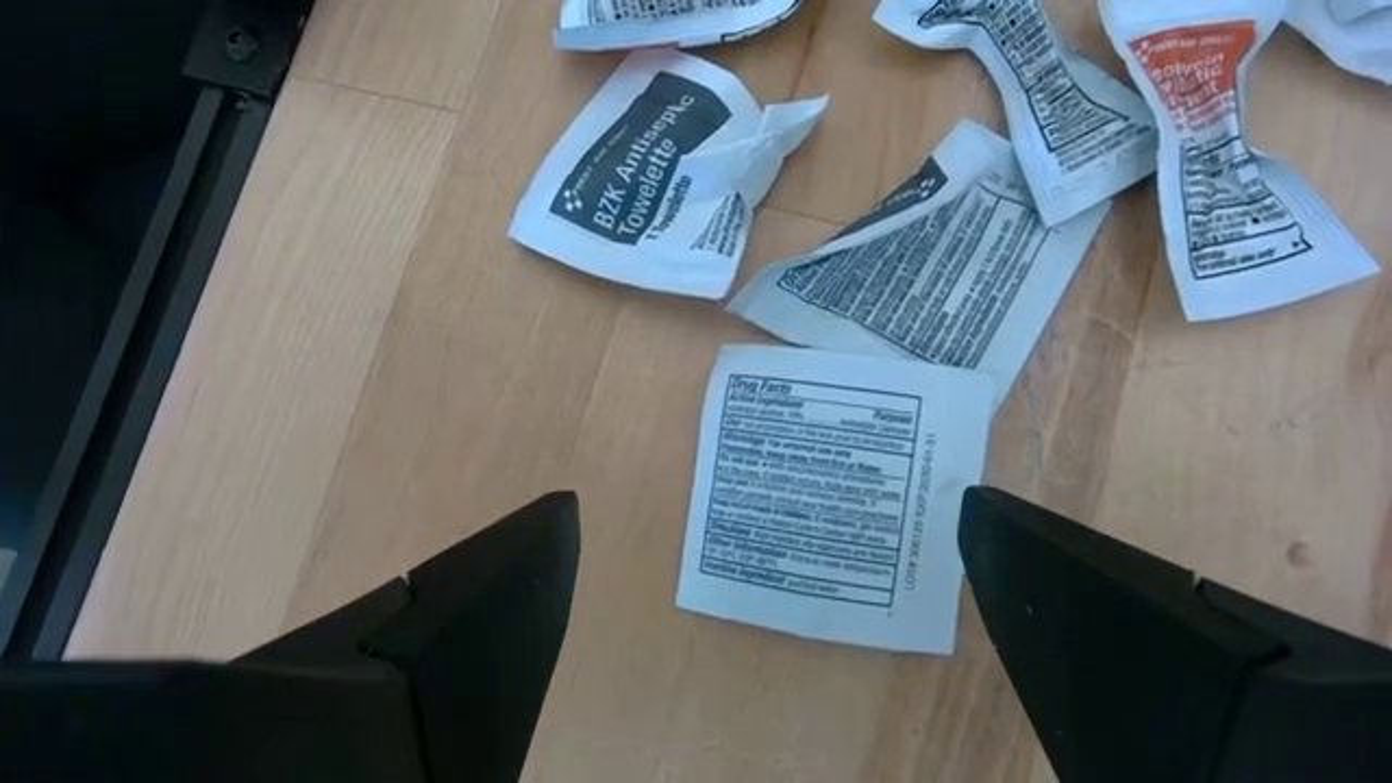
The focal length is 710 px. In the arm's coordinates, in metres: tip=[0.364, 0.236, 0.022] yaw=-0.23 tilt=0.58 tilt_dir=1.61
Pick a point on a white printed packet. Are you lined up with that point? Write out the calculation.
White printed packet: at (842, 436)
Going straight down, the gripper lands at: (779, 513)
Offset right in the image ~ 0.012 m
Offset up in the image ~ 0.013 m
Image right, in the arm's axes = (cos(yaw), sin(yaw)) = (cos(-0.23), sin(-0.23)) = (0.974, -0.228)
Image up, in the arm's axes = (-sin(yaw), cos(yaw)) = (0.228, 0.974)
Move = offset right * image right + offset up * image up = 0.012 * (0.974, -0.228) + 0.013 * (0.228, 0.974) = (0.015, 0.010) m
Goal = tip + move = (0.364, 0.236) + (0.015, 0.010) = (0.379, 0.246) m
Distance to move = sqrt(0.015**2 + 0.010**2) = 0.018 m
Lined up (within 0.02 m)? 0.018 < 0.02, so yes
